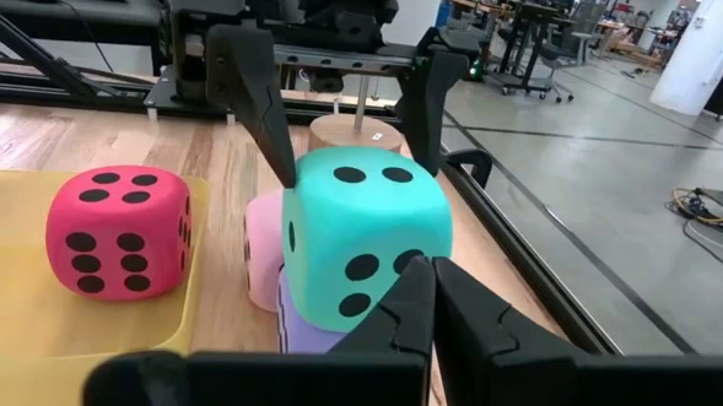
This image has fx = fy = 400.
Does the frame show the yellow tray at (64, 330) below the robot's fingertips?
Yes
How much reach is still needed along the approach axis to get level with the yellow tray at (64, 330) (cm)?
Approximately 13.0 centimetres
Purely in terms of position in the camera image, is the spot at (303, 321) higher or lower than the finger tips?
Lower
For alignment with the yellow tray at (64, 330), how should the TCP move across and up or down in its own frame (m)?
0.240 metres left, 0.124 metres down
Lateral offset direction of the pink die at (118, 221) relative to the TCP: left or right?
Left
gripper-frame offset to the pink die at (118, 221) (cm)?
19.8 centimetres left, 5.0 centimetres down, 15.1 centimetres forward
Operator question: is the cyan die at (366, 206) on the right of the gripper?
No
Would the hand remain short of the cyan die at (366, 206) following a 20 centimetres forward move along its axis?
No
